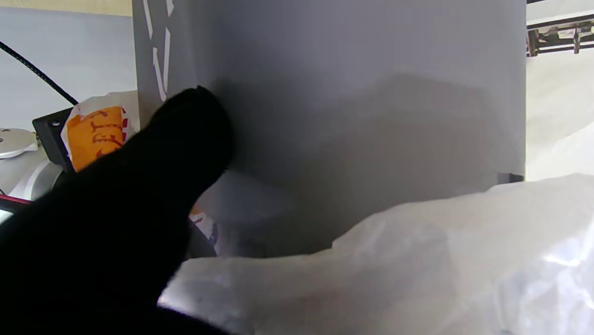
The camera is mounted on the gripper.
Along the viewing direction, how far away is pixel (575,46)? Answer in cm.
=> That's 39.7 cm.
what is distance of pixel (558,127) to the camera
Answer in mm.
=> Roughly 411 mm.
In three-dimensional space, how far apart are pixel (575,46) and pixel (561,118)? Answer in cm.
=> About 9.1 cm apart.
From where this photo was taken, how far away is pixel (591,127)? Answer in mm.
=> Pixel (591,127) sits about 385 mm away.
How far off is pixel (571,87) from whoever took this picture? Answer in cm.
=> It's 40.1 cm away.
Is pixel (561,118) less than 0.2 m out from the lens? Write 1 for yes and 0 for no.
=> 0
